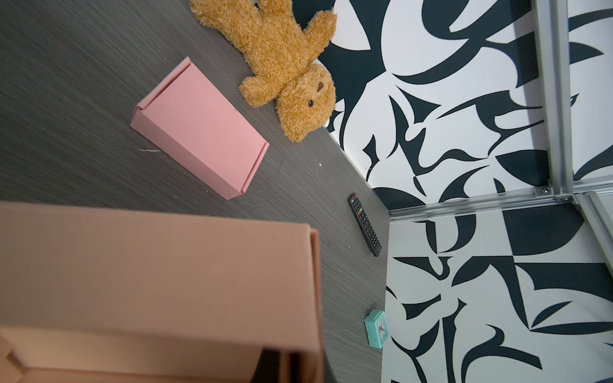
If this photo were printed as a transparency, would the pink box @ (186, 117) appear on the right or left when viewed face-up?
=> left
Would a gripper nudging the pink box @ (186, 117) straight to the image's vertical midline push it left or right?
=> right
